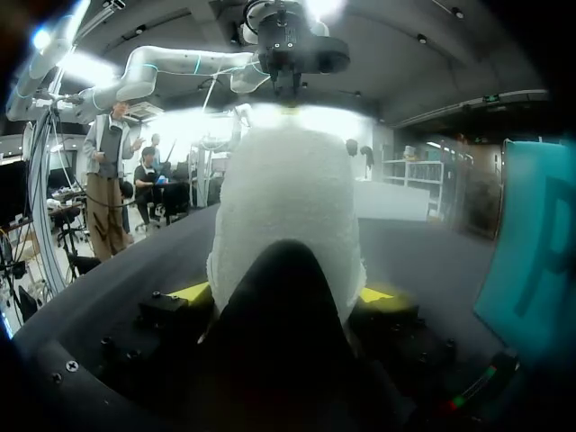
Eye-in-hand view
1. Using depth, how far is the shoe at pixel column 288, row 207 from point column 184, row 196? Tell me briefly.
approx 255 centimetres
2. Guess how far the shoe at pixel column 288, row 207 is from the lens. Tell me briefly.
Looks like 7 centimetres.
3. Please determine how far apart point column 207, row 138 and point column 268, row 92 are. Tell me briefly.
Straight line: 278 centimetres.
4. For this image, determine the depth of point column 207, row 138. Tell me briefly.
Looks like 176 centimetres.
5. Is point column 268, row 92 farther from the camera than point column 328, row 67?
yes
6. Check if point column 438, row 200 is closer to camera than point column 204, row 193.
no
